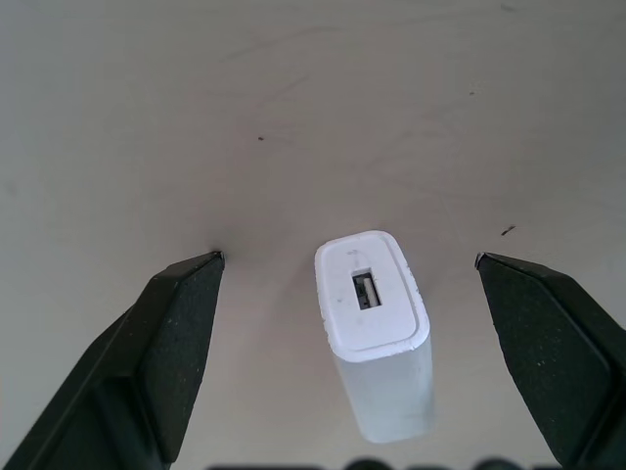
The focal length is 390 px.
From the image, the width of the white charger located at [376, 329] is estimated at 23 millimeters.
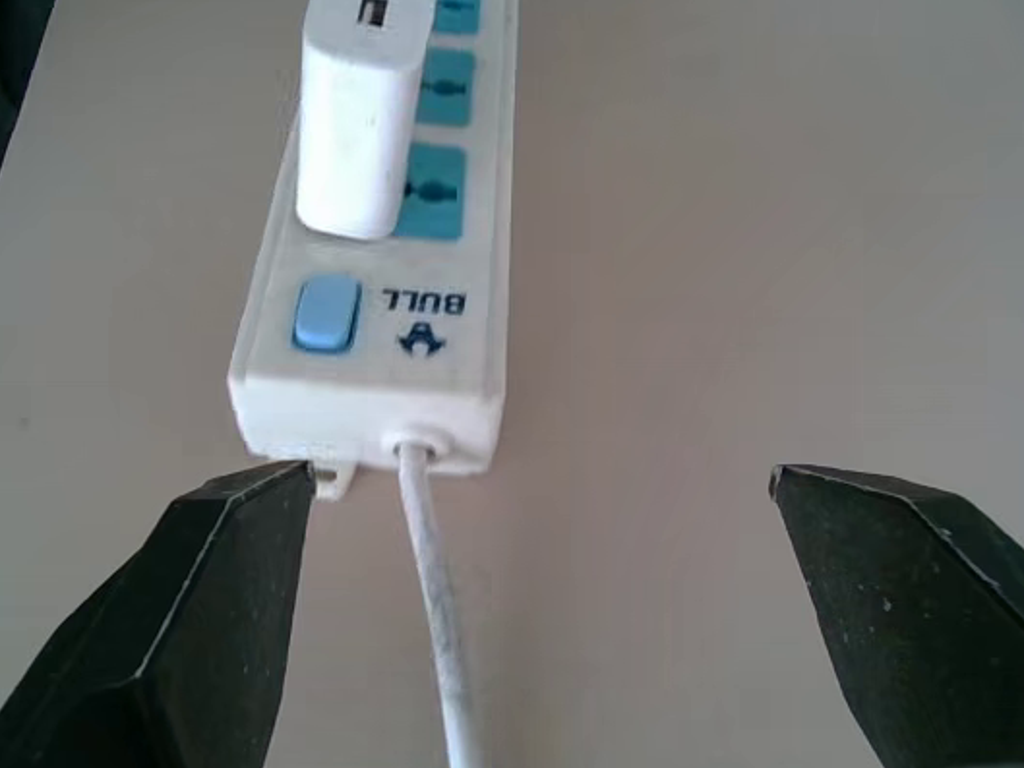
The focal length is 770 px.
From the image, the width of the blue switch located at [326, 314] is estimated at 13 millimeters.
